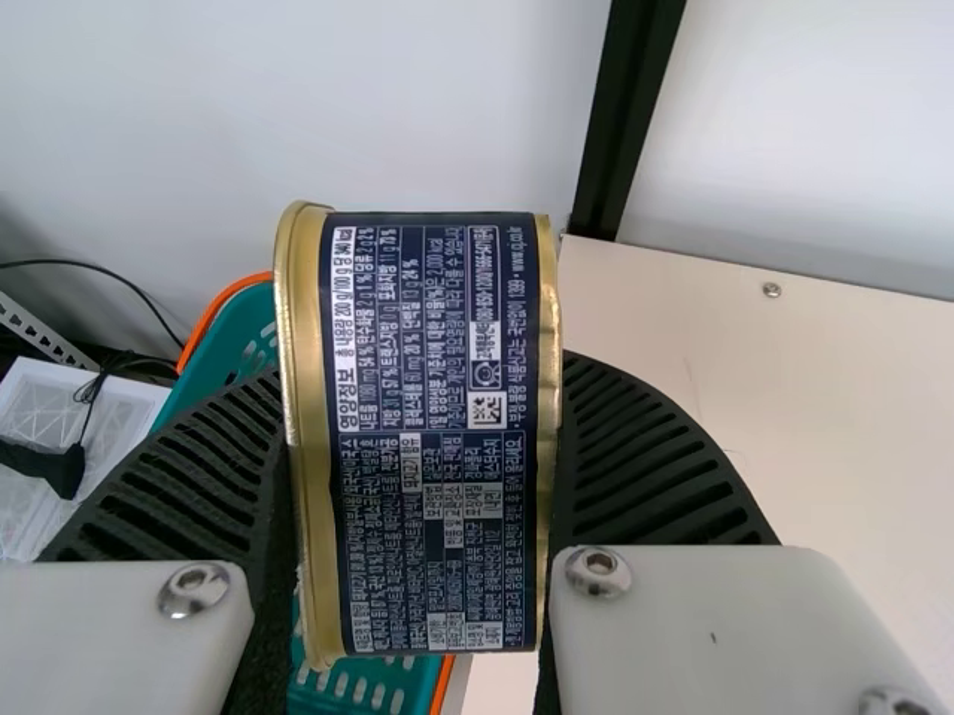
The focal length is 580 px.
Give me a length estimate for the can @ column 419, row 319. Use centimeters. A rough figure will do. Around 8 cm, longest side.
